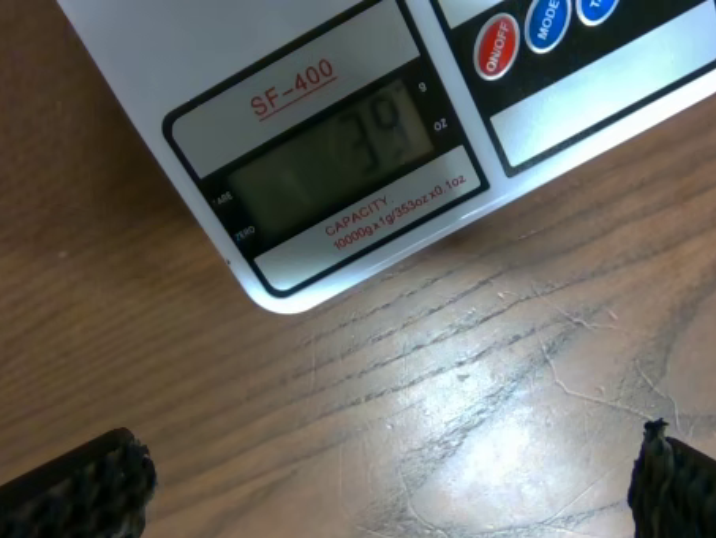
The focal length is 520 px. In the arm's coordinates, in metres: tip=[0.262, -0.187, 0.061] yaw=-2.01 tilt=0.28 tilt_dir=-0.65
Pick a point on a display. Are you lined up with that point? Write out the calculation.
Display: at (309, 176)
Spot straight below the gripper: (379, 347)
Gap right in the picture ~ -0.020 m
Gap up in the picture ~ 0.054 m
Picture right, in the arm's axes = (cos(yaw), sin(yaw)) = (cos(-2.01), sin(-2.01)) = (-0.425, -0.905)
Picture up, in the arm's axes = (-sin(yaw), cos(yaw)) = (0.905, -0.425)
Move = gap right * picture right + gap up * picture up = -0.020 * (-0.425, -0.905) + 0.054 * (0.905, -0.425) = (0.057, -0.005) m
New position = tip + move = (0.262, -0.187) + (0.057, -0.005) = (0.319, -0.192) m
Distance to move = sqrt(0.057**2 + (-0.005)**2) = 0.057 m
Lined up (within 0.02 m)? 0.057 >= 0.02, so no
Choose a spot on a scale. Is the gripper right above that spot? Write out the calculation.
Scale: at (351, 121)
Spot straight below the gripper: (379, 347)
Gap right in the picture ~ -0.009 m
Gap up in the picture ~ 0.068 m
Picture right, in the arm's axes = (cos(yaw), sin(yaw)) = (cos(-2.01), sin(-2.01)) = (-0.425, -0.905)
Picture up, in the arm's axes = (-sin(yaw), cos(yaw)) = (0.905, -0.425)
Move = gap right * picture right + gap up * picture up = -0.009 * (-0.425, -0.905) + 0.068 * (0.905, -0.425) = (0.065, -0.021) m
New position = tip + move = (0.262, -0.187) + (0.065, -0.021) = (0.327, -0.208) m
Distance to move = sqrt(0.065**2 + (-0.021)**2) = 0.068 m
Lined up (within 0.02 m)? 0.068 >= 0.02, so no
